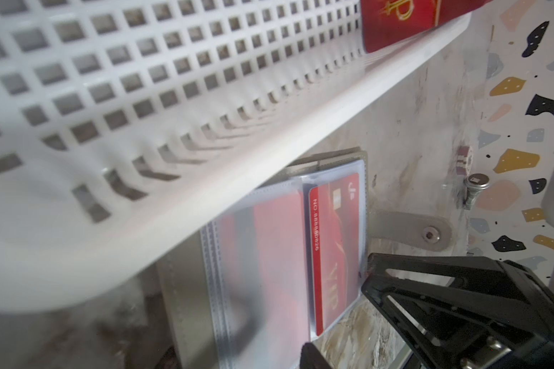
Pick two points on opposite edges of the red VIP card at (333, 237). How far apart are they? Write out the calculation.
Actual span ~ 8.4 cm
Edge pixels: (333, 322), (334, 181)
Span in the image = sqrt((334 - 333)**2 + (322 - 181)**2) = 141 px
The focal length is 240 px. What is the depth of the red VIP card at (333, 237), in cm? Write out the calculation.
Depth = focal length * actual span / span in the image = 240 * 8.4 / 141 = 14.3 cm
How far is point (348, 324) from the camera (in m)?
0.192
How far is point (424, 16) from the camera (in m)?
0.129
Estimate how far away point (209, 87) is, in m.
0.092
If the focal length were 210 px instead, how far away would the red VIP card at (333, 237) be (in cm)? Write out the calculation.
Depth = focal length * actual span / span in the image = 210 * 8.4 / 141 = 12.5 cm
